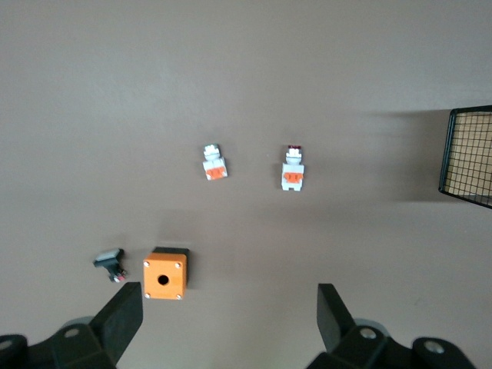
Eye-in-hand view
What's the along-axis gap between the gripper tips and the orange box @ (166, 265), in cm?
About 38cm.
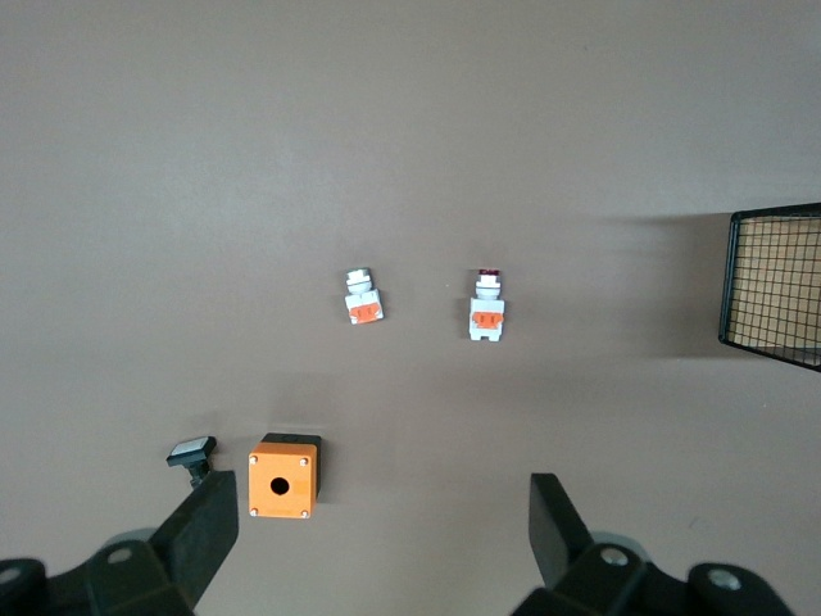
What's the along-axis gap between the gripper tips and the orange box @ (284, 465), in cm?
About 39cm.
